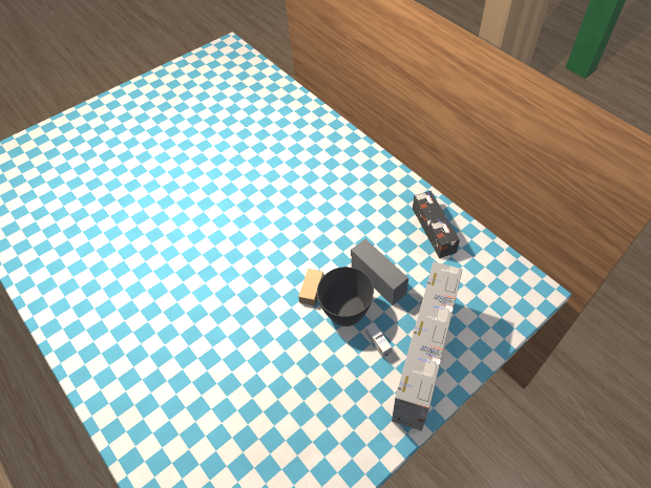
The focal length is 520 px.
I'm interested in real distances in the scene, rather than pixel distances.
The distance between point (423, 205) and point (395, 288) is 20.1 cm.
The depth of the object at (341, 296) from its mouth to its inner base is 6.5 cm.
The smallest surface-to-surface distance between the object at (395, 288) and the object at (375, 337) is 5.4 cm.
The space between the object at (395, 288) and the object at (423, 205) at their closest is 9.9 cm.
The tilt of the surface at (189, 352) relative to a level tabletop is 0°.
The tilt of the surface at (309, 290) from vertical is 90°.
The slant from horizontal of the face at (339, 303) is 0°.
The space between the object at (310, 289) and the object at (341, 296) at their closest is 1.6 cm.
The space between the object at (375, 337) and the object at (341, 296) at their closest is 1.6 cm.
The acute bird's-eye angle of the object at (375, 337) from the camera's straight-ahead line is 25°.
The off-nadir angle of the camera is 35°.
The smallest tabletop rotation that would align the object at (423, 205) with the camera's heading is 13°.
